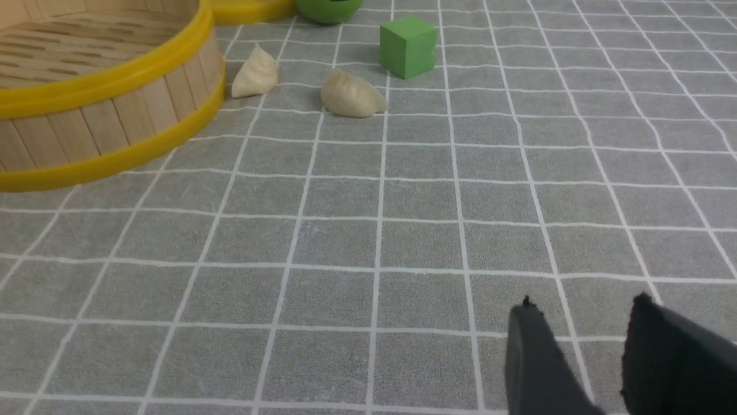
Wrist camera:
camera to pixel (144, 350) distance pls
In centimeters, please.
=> 24.9
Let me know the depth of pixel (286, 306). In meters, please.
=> 0.268
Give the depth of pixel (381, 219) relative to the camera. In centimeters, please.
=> 31.5
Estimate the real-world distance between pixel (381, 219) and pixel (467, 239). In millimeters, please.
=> 53
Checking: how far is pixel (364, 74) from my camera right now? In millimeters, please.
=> 447
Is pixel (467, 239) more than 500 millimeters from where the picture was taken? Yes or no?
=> No
